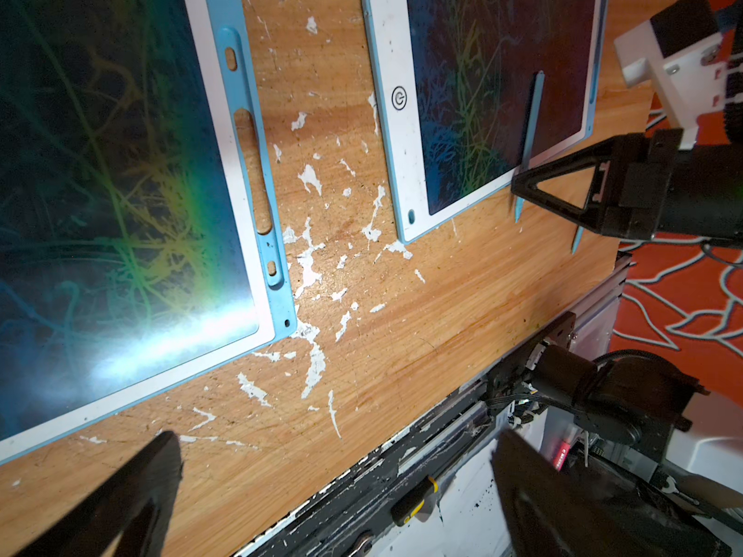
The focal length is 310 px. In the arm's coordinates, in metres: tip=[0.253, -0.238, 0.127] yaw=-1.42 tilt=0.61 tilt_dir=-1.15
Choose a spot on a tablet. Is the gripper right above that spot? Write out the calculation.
Tablet: at (460, 55)
Going straight down, the gripper lands at: (232, 316)
Offset right in the picture ≈ 0.172 m
Offset up in the picture ≈ 0.144 m
Picture right, in the arm's axes = (cos(yaw), sin(yaw)) = (cos(-1.42), sin(-1.42)) = (0.150, -0.989)
Picture up, in the arm's axes = (-sin(yaw), cos(yaw)) = (0.989, 0.150)
Move = offset right · picture right + offset up · picture up = 0.172 · (0.150, -0.989) + 0.144 · (0.989, 0.150) = (0.168, -0.149) m
New position = tip + move = (0.253, -0.238) + (0.168, -0.149) = (0.421, -0.387) m
Length of the move = √(0.168² + (-0.149)²) = 0.225 m
Lined up (within 0.02 m)? 0.225 ≥ 0.02, so no
